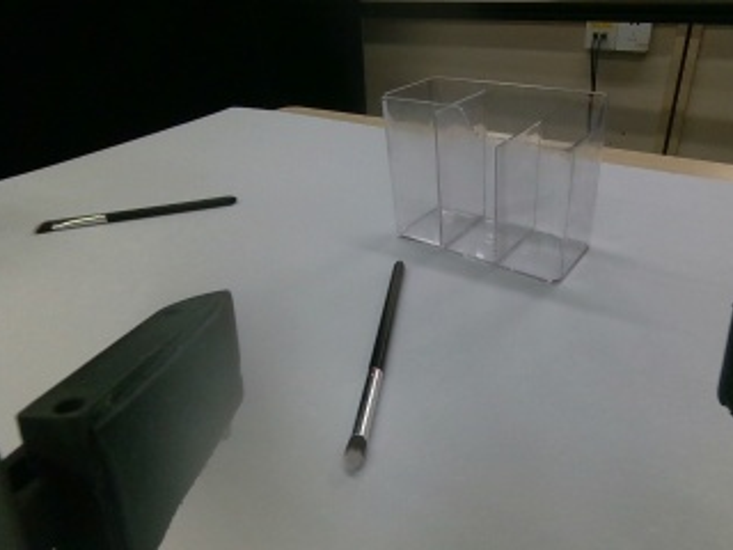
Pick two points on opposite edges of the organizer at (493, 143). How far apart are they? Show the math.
Physical span ~ 11.3 cm
Edge pixels: (478, 257), (496, 84)
Apparent span = sqrt((496 - 478)**2 + (257 - 84)**2) = 174 px
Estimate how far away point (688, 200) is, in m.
0.388
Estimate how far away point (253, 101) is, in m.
1.138
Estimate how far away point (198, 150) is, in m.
0.557
